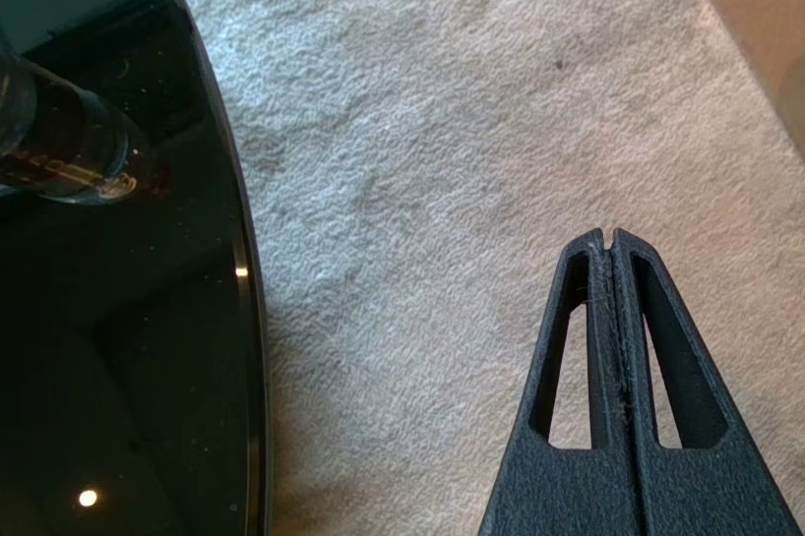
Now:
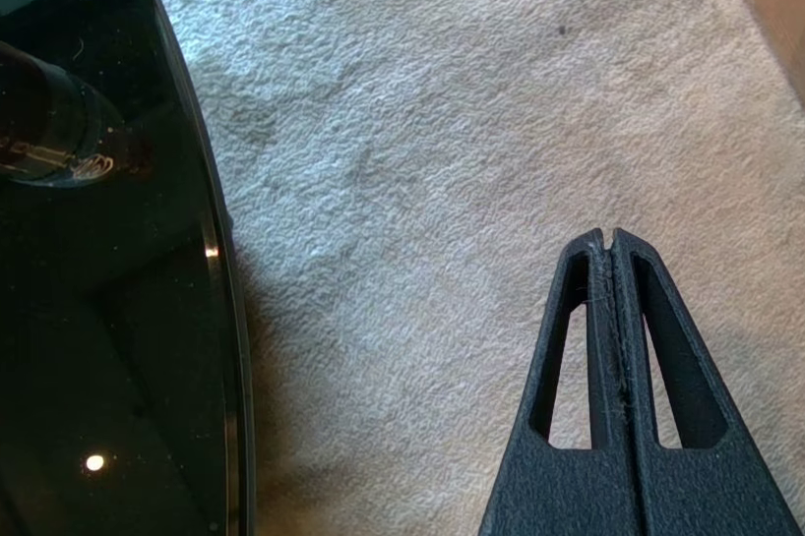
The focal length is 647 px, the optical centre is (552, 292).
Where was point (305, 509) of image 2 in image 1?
[305, 529]
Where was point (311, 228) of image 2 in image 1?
[317, 252]
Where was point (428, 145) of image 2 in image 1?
[431, 172]
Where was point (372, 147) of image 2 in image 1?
[377, 174]
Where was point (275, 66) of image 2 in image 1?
[285, 98]
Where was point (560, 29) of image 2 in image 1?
[557, 63]
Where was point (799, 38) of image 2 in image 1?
[785, 73]
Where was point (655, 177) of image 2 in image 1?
[649, 203]
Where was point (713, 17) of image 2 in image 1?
[703, 52]
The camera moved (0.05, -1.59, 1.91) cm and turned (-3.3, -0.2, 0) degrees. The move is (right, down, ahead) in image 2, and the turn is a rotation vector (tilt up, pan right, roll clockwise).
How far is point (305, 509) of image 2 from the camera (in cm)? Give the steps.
Same point in image 1: (305, 529)
Lens distortion: small
With the camera's turn undone = (305, 529) rotated by (3.3, 0.2, 0) degrees = (312, 487)
Parallax in y = 487 − 509 = -22 px
Pixels from centre = 487 − 292 = 195 px
Depth = (focal length × move down − pixels from centre × move ahead) / parallax = (647 × (-1.59) − 195 × 1.91) / (-22) = (-1028.73 − 372.45) / (-22) = -1401.18 / (-22) = 63.7 cm
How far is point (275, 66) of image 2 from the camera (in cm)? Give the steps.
Same point in image 1: (285, 98)
Lens distortion: small
With the camera's turn undone = (285, 98) rotated by (3.3, 0.2, 0) degrees = (283, 57)
Parallax in y = 57 − 66 = -9 px, too small to triangulate
Depth by eye ≈ 65.5 cm
